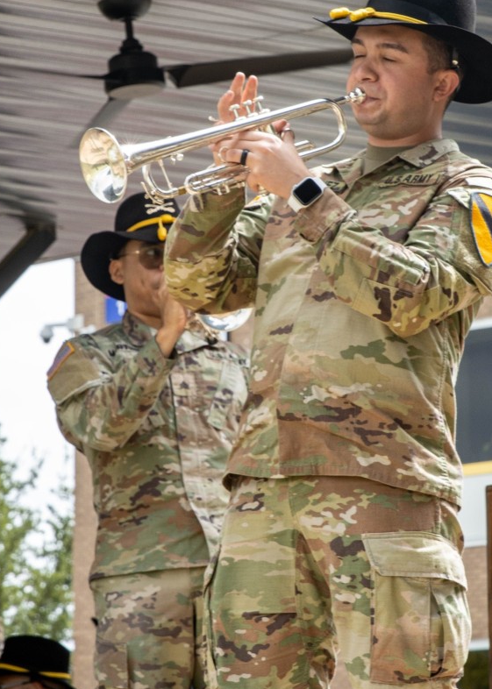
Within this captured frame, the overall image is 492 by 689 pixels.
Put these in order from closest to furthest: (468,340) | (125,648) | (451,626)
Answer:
(451,626)
(125,648)
(468,340)

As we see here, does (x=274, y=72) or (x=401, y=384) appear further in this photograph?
(x=274, y=72)

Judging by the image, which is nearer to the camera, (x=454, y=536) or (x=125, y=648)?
(x=454, y=536)

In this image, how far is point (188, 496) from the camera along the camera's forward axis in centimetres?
836

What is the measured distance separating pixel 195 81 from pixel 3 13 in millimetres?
1291

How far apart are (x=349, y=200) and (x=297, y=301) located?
14.7 inches

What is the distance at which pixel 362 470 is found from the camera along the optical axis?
548 cm

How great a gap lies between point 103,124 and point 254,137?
5.20 meters

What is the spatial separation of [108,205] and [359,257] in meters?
8.28

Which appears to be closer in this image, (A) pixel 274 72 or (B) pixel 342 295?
(B) pixel 342 295

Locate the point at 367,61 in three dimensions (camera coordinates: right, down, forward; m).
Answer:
(0.29, -0.66, 6.03)

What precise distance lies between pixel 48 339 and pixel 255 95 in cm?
2510

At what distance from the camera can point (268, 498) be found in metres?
5.67

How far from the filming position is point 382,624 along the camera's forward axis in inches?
210

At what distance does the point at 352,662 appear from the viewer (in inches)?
212

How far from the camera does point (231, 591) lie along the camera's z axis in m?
5.63

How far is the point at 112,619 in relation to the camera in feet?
27.0

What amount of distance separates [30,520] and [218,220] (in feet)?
152

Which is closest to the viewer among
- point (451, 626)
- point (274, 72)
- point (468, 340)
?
point (451, 626)

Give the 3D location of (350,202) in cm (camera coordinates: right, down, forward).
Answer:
(25, -34, 608)

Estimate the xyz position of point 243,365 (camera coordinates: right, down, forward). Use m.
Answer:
(-0.01, 0.08, 8.98)

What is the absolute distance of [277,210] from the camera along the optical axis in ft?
20.6

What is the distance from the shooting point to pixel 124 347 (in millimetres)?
8836
